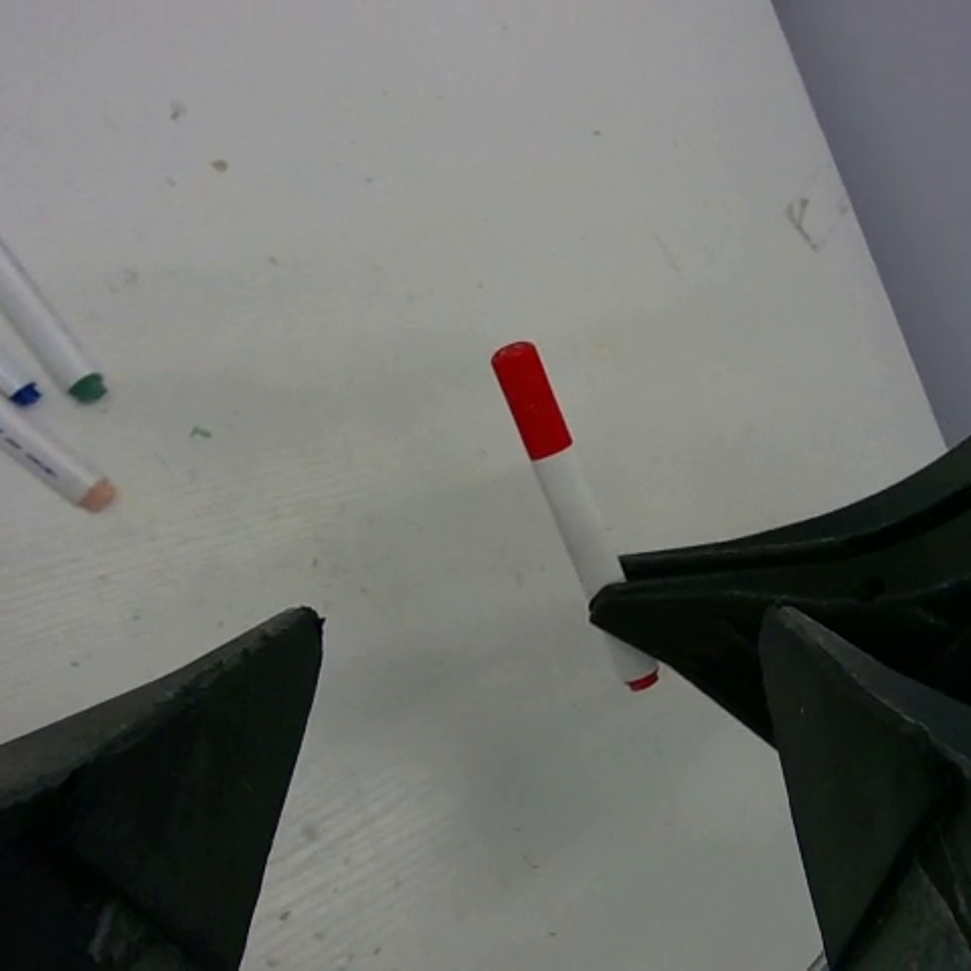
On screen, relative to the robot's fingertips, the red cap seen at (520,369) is higher.
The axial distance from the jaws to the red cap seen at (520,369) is 3 in.
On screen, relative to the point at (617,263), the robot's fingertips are lower.
